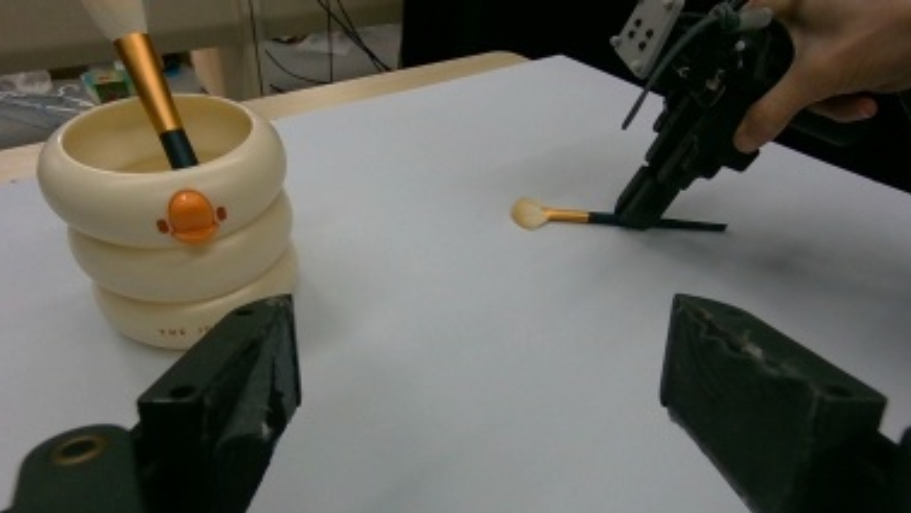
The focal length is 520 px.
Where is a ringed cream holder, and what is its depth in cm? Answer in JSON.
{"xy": [179, 234], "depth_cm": 20.9}
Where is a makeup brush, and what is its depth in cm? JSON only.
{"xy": [126, 30], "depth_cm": 24.1}
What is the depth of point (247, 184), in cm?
22.5
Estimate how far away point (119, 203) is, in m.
0.203
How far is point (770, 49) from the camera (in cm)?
27.9
